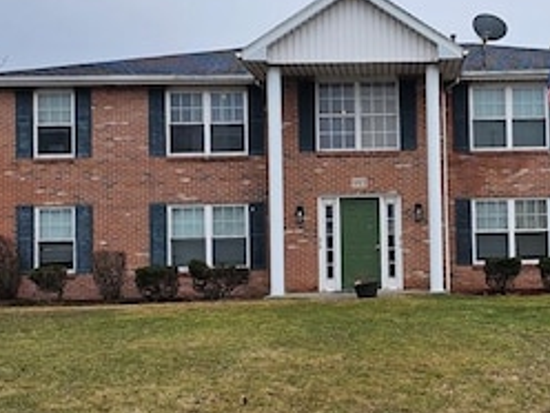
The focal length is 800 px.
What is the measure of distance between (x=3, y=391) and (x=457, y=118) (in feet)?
39.5

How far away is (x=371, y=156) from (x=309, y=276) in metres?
2.88

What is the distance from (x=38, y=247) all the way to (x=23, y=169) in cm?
173

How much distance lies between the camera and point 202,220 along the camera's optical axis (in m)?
18.2

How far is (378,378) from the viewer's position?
7748mm

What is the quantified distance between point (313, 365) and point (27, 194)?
39.1 feet

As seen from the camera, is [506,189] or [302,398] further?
[506,189]

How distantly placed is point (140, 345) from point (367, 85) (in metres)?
9.06

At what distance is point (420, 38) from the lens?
629 inches

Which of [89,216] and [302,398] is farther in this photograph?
[89,216]

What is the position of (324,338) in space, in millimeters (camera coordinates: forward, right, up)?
(10184, 640, -1671)

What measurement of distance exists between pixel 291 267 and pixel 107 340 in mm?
6846

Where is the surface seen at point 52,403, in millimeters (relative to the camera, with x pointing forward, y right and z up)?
(7494, -1912, -1729)

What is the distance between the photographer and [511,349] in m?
8.86

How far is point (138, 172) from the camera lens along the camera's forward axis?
1844 centimetres

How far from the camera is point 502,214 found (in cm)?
1726

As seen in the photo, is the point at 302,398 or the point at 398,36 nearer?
the point at 302,398

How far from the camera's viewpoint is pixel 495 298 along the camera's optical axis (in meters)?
14.6

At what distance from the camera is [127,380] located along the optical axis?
8.22 m

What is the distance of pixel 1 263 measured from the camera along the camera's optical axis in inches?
710

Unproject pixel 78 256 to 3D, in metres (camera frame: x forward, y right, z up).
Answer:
(18.50, -4.15, -1.09)
